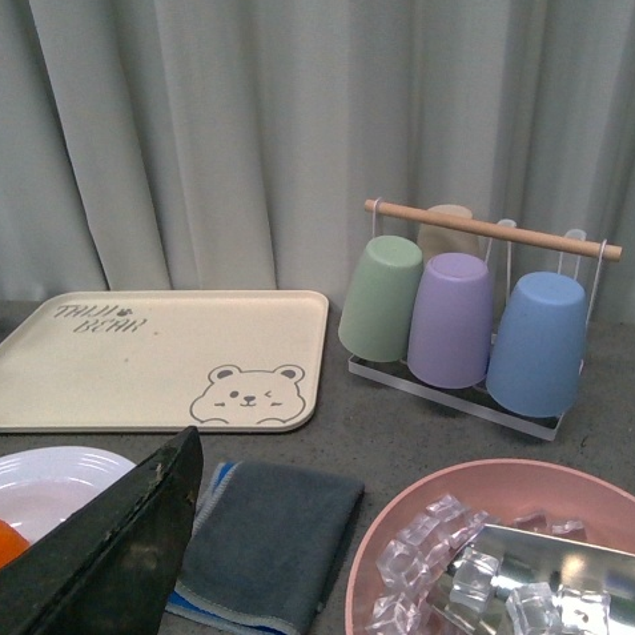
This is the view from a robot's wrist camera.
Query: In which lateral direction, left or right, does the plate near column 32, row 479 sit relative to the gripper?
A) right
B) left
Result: B
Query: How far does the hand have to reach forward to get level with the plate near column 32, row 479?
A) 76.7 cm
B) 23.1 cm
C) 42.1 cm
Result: B
